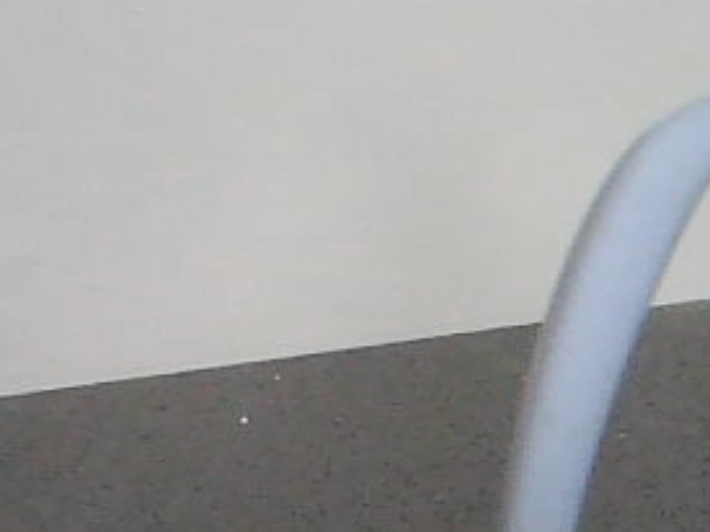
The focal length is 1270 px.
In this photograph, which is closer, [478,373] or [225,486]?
[225,486]

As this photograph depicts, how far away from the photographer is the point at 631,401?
0.613 meters

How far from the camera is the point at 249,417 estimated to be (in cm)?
65.3

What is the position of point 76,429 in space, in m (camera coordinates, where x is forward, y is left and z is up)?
(0.668, 0.141, -0.084)

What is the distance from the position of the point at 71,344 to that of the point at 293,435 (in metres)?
0.139

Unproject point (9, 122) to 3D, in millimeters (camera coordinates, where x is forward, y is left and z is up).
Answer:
(635, 161, 67)

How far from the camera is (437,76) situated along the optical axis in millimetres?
623

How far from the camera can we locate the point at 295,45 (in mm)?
616

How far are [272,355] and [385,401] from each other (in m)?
0.083

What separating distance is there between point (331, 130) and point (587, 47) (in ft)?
0.429

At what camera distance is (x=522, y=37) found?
615 millimetres

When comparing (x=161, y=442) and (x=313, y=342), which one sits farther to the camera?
(x=313, y=342)

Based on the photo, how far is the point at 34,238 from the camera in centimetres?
66.5

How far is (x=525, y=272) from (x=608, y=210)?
585mm

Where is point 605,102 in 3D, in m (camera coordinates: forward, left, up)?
(0.630, -0.124, 0.081)

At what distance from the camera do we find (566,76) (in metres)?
0.623

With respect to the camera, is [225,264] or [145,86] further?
[225,264]

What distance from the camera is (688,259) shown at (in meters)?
0.672

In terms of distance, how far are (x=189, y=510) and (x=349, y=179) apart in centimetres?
18.1

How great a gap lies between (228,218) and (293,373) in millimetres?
90

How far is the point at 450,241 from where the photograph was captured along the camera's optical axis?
667 mm
